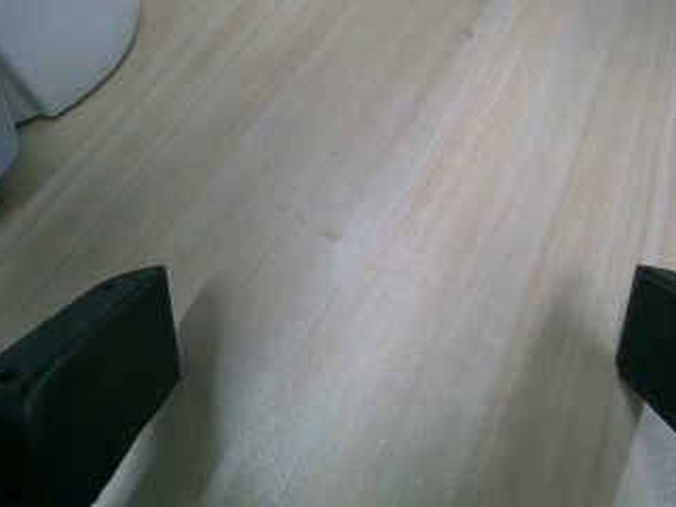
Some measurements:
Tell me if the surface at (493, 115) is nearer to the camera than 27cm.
Yes.

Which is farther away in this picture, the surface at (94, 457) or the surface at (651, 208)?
The surface at (651, 208).

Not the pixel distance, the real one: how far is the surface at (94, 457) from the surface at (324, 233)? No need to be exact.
7cm.

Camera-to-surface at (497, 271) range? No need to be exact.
11cm.

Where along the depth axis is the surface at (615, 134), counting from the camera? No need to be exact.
12cm.

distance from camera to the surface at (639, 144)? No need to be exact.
12cm.

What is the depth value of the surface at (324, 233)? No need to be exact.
11cm.

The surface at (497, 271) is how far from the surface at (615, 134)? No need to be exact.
6cm.

